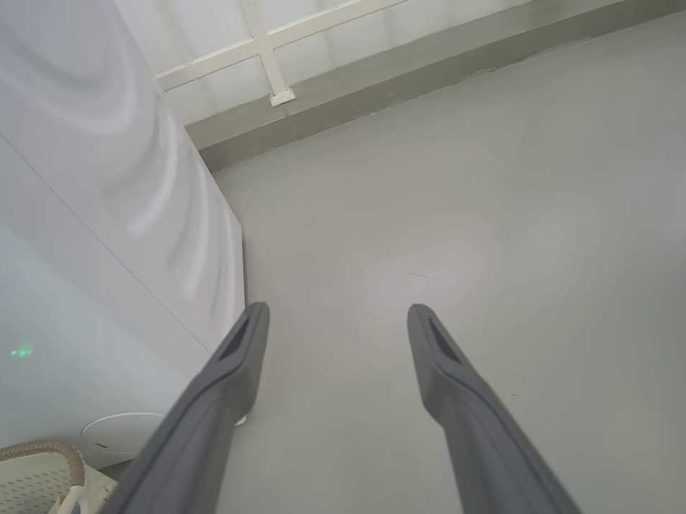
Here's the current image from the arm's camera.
Seen from the camera, the spot at pixel (311,220) lies at a depth of 749 millimeters.
Relative to the camera, the white washing machine @ (50,178) sits at a depth of 244 millimeters.
Measured from the camera, the spot at pixel (638,266) is 479 millimeters away.
